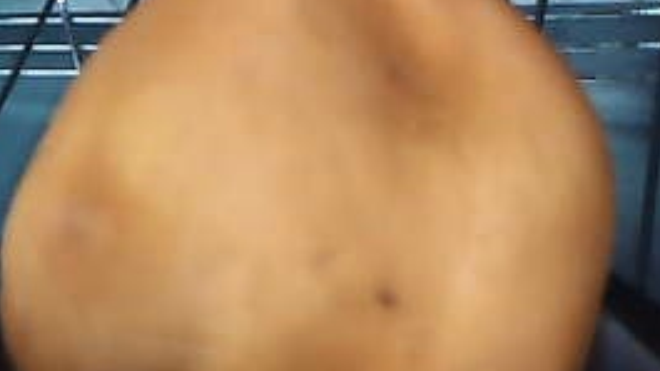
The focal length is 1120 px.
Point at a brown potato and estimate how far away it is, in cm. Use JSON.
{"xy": [307, 242], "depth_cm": 9.1}
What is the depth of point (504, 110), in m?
0.100
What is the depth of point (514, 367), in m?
0.096
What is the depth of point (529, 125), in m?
0.100
